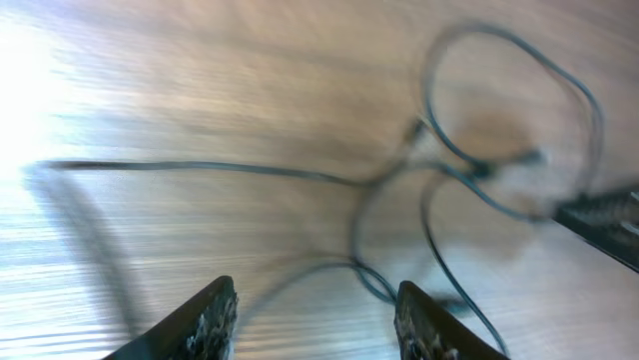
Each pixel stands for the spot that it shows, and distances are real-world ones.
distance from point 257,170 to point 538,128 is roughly 27.2 cm
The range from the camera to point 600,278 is 35.0 cm.
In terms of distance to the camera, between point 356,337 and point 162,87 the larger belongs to point 356,337.
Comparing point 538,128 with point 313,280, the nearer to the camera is point 313,280.
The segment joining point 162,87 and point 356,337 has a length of 21.9 cm.
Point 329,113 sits 23.1 cm from the camera.
